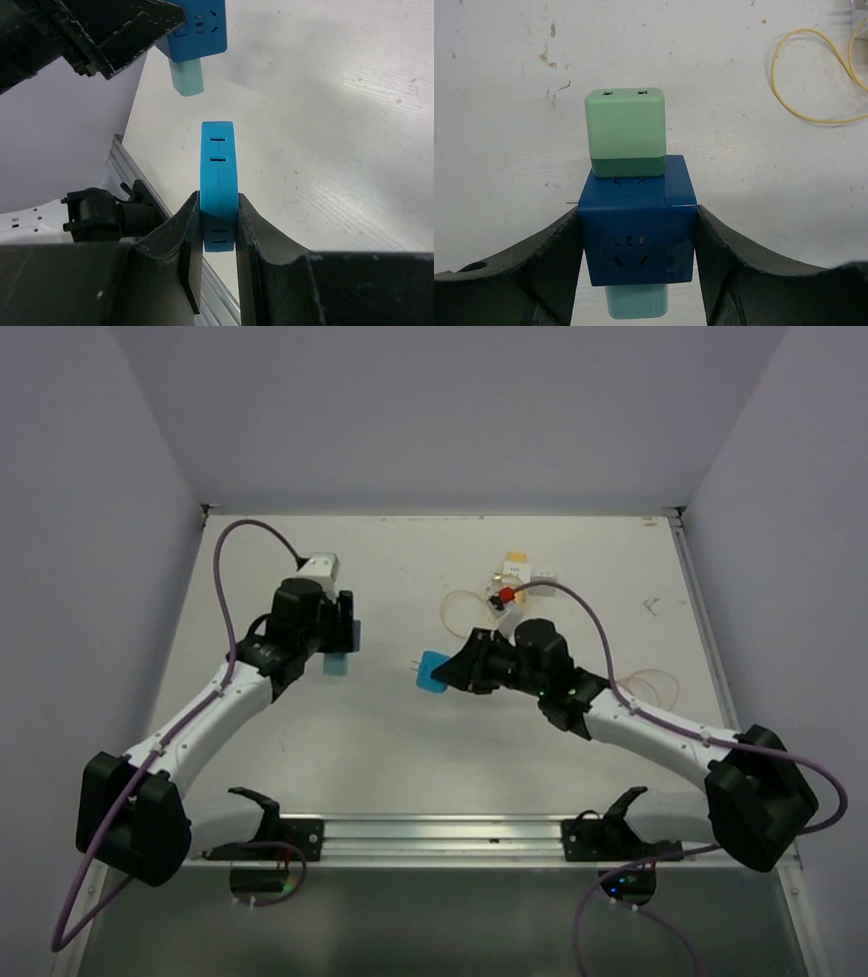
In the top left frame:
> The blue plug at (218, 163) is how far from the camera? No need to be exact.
Approx. 12 cm.
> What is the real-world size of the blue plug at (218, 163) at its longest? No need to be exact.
Approx. 6 cm.
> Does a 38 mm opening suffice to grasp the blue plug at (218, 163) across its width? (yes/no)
Yes.
